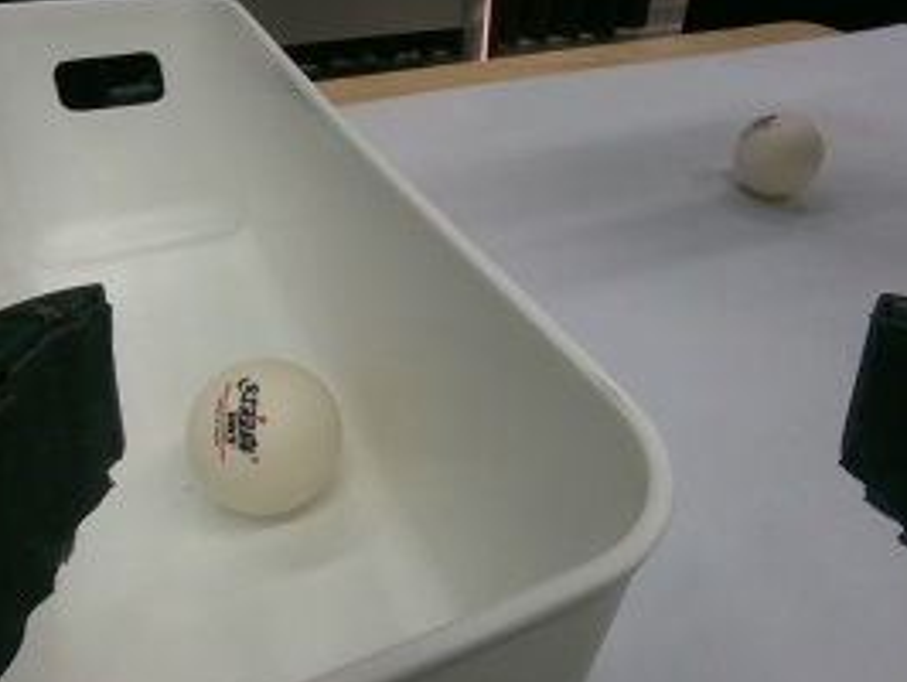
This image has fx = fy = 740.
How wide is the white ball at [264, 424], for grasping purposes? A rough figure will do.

Approx. 4 cm

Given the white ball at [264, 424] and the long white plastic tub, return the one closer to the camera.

The white ball

